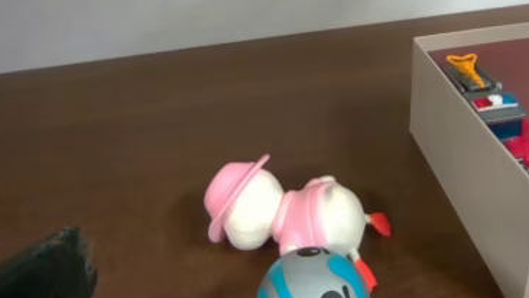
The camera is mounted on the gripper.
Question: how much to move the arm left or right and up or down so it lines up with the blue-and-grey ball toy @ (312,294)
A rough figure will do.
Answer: Left: 0 centimetres; down: 11 centimetres.

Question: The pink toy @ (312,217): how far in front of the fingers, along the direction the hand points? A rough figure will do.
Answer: 15 centimetres.

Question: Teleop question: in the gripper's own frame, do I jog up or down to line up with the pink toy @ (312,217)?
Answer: Down.

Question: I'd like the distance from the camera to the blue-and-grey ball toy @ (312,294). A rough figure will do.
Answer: 22 centimetres.

